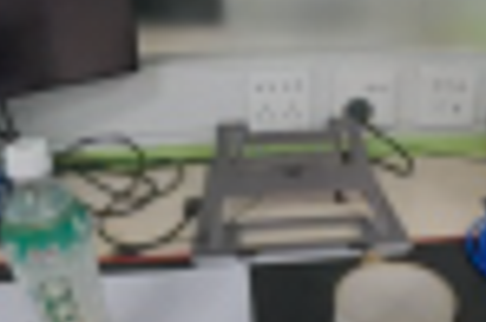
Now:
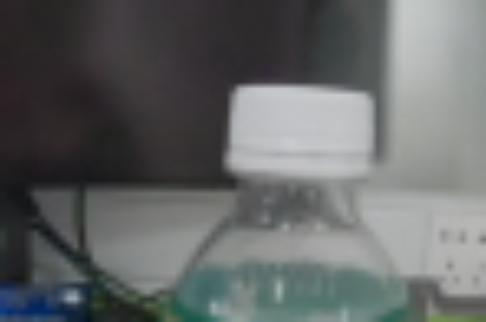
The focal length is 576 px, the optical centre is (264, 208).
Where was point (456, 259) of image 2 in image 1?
[270, 102]
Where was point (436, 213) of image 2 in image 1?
[251, 71]
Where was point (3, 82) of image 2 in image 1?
out of view
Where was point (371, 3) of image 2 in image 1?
out of view
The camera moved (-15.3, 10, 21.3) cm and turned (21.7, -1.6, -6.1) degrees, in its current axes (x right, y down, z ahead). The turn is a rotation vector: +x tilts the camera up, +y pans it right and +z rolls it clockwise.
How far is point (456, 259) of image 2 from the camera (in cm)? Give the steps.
Match in image 1: (270, 102)
Lens distortion: too large to triangulate
Estimated depth ≈ 52.5 cm
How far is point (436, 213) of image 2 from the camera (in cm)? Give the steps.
Match in image 1: (251, 71)
Lens distortion: too large to triangulate
Estimated depth ≈ 52.4 cm
